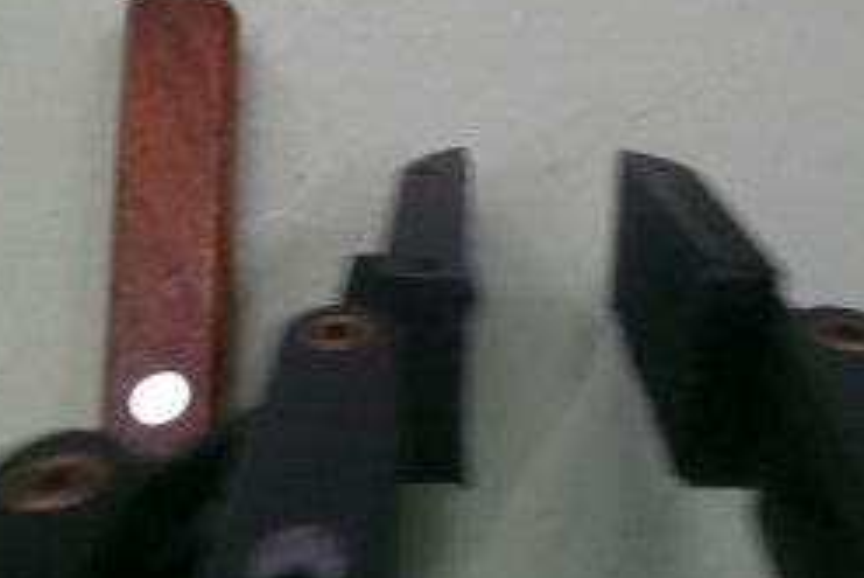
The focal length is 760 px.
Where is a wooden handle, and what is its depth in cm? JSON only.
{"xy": [173, 190], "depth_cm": 10.4}
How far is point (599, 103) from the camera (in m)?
0.13
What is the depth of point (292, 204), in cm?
11.3
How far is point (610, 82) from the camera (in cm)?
13.4
